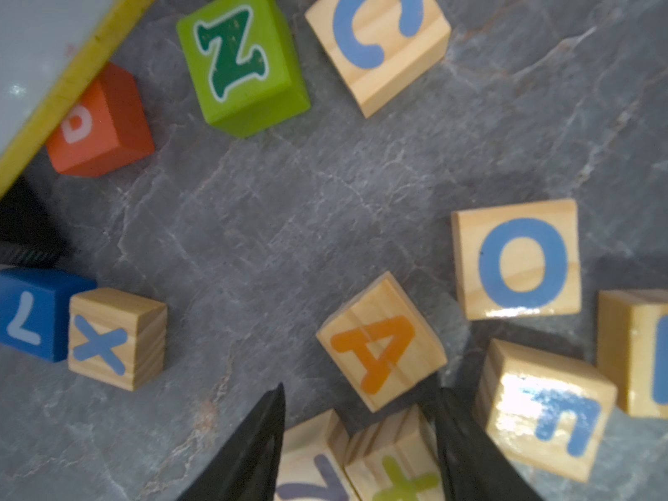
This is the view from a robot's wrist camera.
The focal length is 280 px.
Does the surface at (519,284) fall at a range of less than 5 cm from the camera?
No
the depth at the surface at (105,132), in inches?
~4 in
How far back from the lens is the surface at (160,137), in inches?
~4 in
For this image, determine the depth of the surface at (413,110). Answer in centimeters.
~9 cm
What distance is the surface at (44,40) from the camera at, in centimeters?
~8 cm
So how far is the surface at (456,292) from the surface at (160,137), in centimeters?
~12 cm
